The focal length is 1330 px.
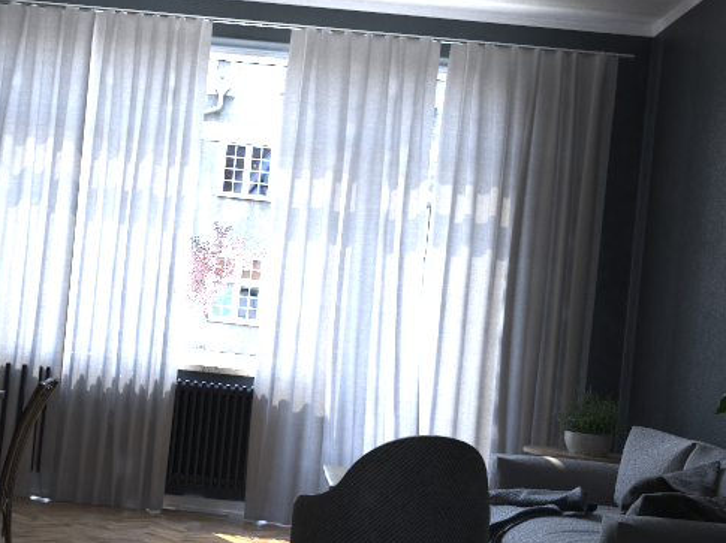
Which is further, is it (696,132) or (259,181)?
(259,181)

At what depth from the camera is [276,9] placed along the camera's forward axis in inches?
301

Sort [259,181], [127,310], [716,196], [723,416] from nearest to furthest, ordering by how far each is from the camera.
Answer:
[723,416], [716,196], [127,310], [259,181]

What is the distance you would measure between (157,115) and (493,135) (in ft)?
6.16

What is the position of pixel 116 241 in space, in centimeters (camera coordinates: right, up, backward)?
(-138, 17, -736)

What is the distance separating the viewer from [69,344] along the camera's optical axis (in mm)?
7311

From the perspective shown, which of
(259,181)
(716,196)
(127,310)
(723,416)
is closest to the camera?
(723,416)

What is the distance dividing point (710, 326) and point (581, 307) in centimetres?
126

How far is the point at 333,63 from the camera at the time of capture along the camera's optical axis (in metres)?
7.49

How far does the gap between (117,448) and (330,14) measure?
275cm

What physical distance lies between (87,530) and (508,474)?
205 centimetres

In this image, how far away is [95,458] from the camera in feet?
23.9

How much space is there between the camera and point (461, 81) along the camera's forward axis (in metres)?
7.54

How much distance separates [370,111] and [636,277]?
1753 mm

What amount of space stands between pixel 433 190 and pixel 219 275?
130 cm

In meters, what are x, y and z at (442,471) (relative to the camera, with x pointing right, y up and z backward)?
(0.23, -0.60, -3.97)

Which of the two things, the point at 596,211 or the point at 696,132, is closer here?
the point at 696,132

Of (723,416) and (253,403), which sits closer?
(723,416)

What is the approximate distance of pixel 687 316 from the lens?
6639mm

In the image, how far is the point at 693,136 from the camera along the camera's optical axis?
6.85 metres

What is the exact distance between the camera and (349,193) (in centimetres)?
742

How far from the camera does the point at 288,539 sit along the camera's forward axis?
6.85 meters

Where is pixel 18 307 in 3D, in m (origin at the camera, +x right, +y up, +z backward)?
(-1.94, -0.20, -7.34)
